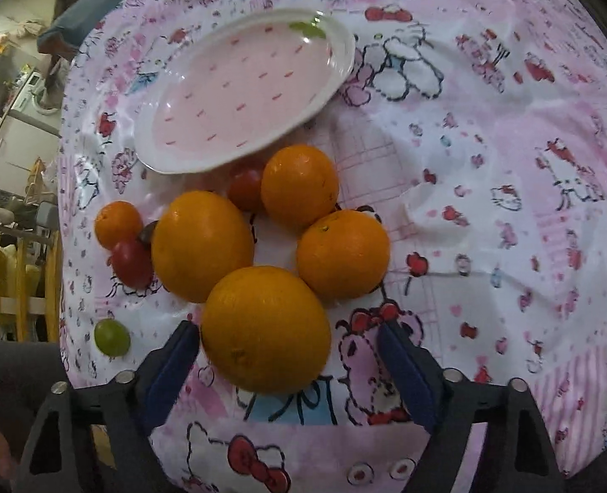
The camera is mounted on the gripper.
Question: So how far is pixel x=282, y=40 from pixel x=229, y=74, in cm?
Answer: ~5.9 cm

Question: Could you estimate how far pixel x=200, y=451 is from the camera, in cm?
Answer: ~11.9 cm

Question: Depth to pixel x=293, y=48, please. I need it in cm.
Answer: ~18.2 cm

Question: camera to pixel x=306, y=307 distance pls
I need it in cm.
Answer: ~10.2 cm

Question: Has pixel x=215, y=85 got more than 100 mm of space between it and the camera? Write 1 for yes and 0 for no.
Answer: 1

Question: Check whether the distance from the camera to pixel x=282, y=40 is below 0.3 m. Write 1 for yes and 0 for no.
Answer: 1

